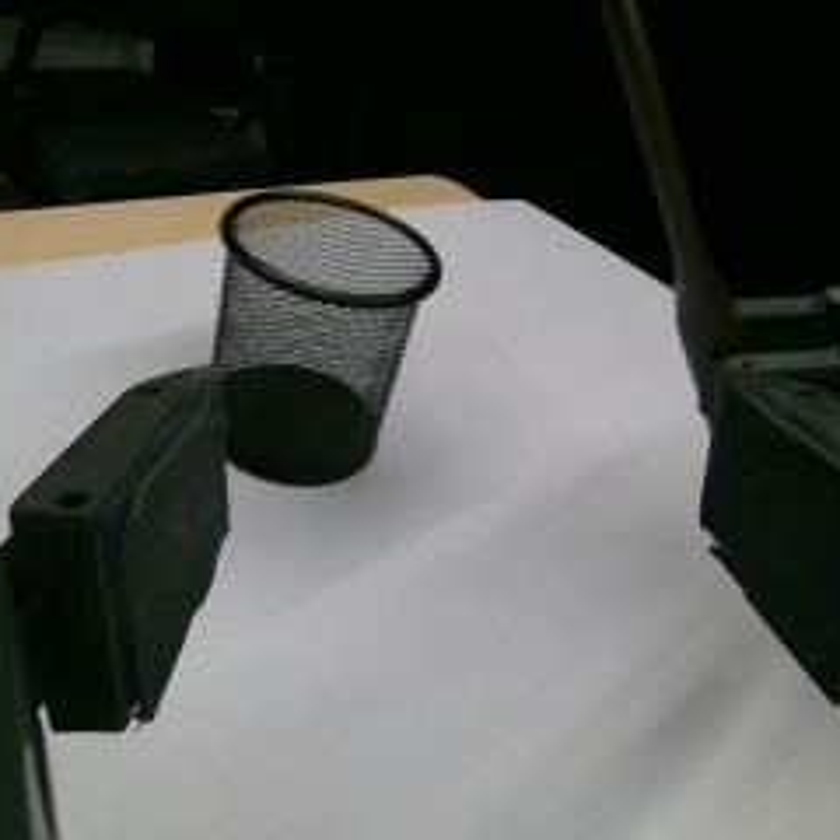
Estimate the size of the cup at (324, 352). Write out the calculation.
Real size ≈ 12.9 cm
Opposite edges: (317, 486), (333, 196)
Size in the image = sqrt((333 - 317)^2 + (486 - 196)^2) = 290 px
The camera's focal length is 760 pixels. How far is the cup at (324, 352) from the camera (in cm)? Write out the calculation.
Distance = focal length * real size / size in the image = 760 * 12.9 / 290 = 33.8 cm
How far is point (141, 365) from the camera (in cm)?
36.9
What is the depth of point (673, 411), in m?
0.47
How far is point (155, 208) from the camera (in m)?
0.54
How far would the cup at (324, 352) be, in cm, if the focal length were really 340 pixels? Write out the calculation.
Distance = focal length * real size / size in the image = 340 * 12.9 / 290 = 15.1 cm
